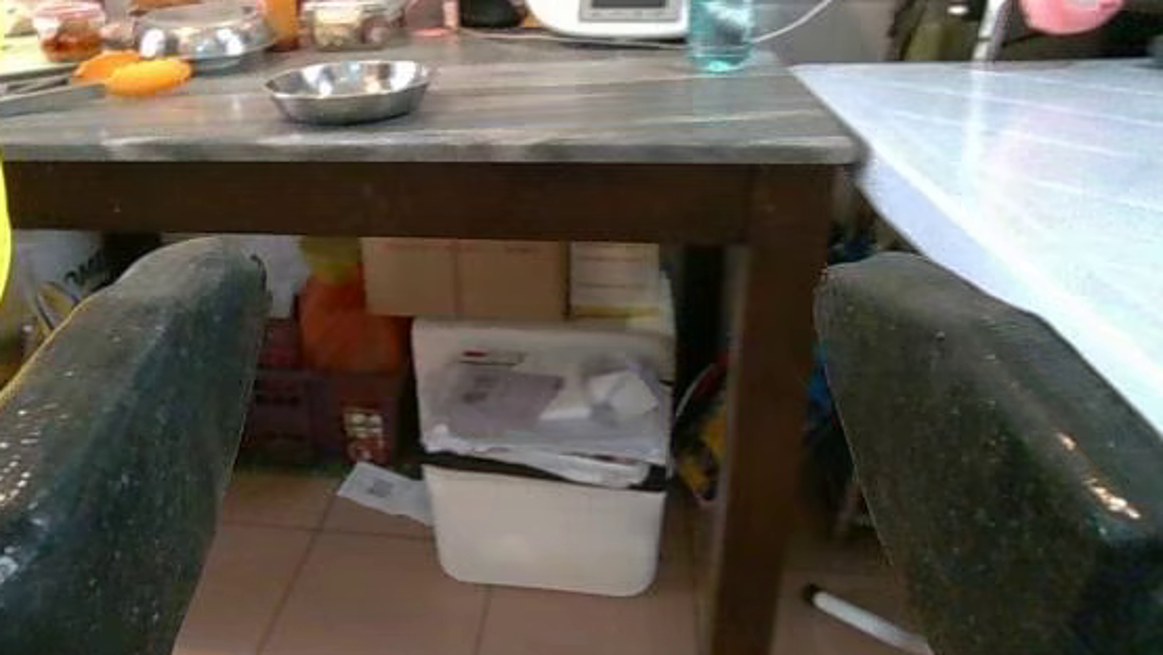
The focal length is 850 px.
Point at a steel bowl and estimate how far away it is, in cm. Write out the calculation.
Pixel: (219, 32)
Edge pixels: (136, 47), (267, 29)
Size in pixels = √((267 − 136)² + (47 − 29)²) = 132 px
Physical size ≈ 15.1 cm
Depth = focal length × physical size ÷ size in pixels = 850 × 15.1 ÷ 132 = 97.2 cm
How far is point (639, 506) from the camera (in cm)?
108.1
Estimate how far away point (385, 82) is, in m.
0.829
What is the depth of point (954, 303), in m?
0.080
